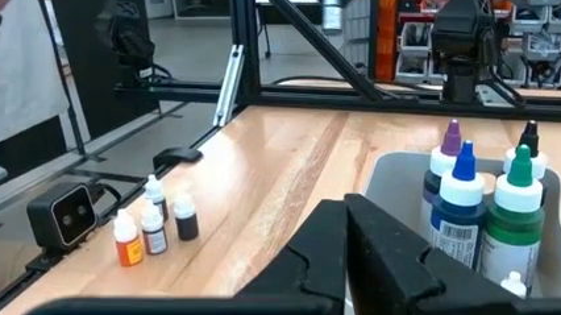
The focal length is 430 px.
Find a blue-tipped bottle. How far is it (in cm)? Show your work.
Location: (460, 208)
Edges: (436, 199), (484, 207)
Span in pixels = sqrt((484 - 436)^2 + (207 - 199)^2) = 49 px
Physical span: about 3.2 cm
Distance = focal length * physical span / span in pixels = 430 * 3.2 / 49 = 28.1 cm
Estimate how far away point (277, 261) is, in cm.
7.0
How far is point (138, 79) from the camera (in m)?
0.817
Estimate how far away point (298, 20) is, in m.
0.696
